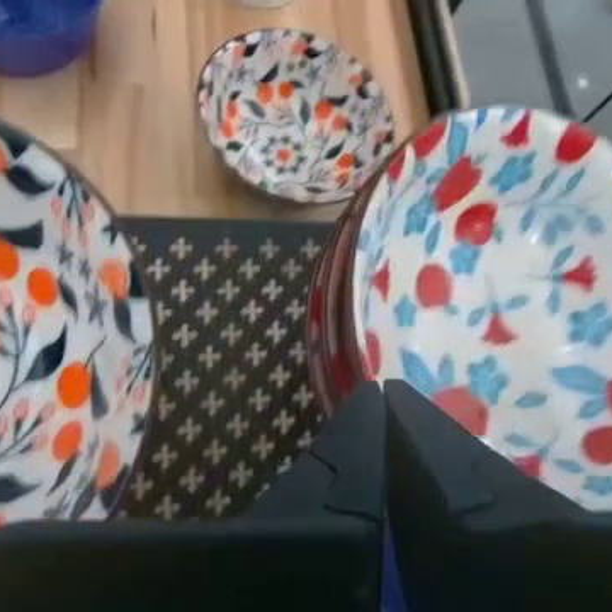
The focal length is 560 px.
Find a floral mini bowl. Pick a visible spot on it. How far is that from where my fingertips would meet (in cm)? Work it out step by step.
Where the fingertips would meet: at (383, 404), depth ≈ 10.9 cm
Floral mini bowl: at (294, 113), depth ≈ 37.6 cm
Forward = object depth - fingertip depth = 37.6 - 10.9 = 26.7 cm
Right of the fingertips ≈ -3.4 cm
Down from the fingertips ≈ -15.2 cm
Distance = sqrt(forward^2 + right^2 + down^2) = sqrt(26.7^2 + (-3.4)^2 + (-15.2)^2) = 30.9 cm
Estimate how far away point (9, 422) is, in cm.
15.3
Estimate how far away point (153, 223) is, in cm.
20.0
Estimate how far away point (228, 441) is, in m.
0.19
